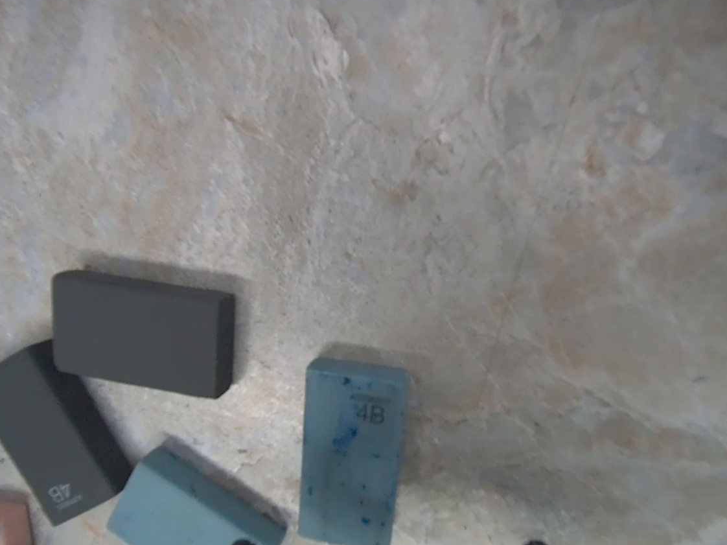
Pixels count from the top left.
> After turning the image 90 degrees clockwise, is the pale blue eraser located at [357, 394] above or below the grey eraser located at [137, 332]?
below
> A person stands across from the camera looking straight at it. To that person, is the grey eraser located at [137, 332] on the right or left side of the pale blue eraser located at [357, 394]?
right
